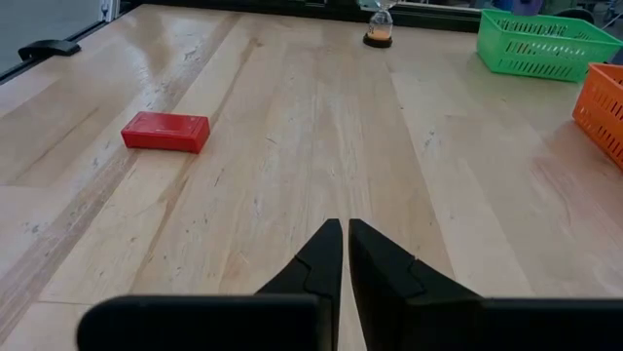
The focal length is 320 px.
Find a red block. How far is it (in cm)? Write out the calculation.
Position in the image: (157, 131)
Opposite edges: (124, 128), (208, 135)
Size in pixels = √((208 − 124)² + (135 − 128)²) = 84 px
Physical size ≈ 6.6 cm
Depth = focal length × physical size / size in pixels = 320 × 6.6 / 84 = 25.1 cm
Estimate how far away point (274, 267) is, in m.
0.193
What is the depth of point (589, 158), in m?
0.302
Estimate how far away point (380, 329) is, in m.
0.072
